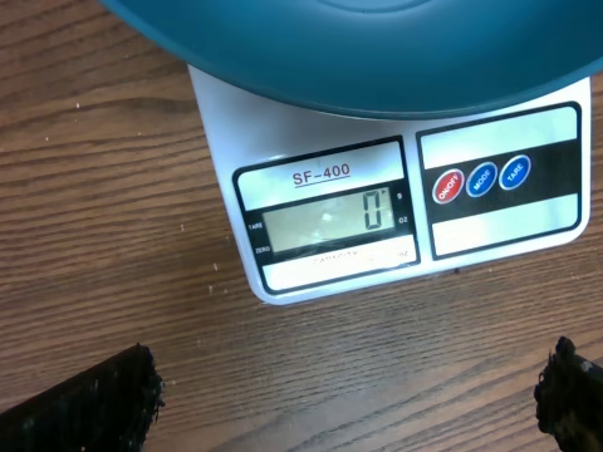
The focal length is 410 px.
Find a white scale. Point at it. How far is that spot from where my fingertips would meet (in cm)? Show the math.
Where the fingertips would meet: at (354, 371), depth ~ 9.5 cm
White scale: at (372, 202), depth ~ 16.8 cm
Forward = object depth - fingertip depth = 16.8 - 9.5 = 7.3 cm
Right of the fingertips ~ 0.7 cm
Down from the fingertips ~ -4.4 cm
Straight-line distance = sqrt(forward**2 + right**2 + down**2) = sqrt(7.3**2 + 0.7**2 + (-4.4)**2) = 8.6 cm
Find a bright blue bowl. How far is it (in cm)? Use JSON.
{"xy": [369, 58], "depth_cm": 12.1}
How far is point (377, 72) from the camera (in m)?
0.11
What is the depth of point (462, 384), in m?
0.21
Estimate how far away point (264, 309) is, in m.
0.19
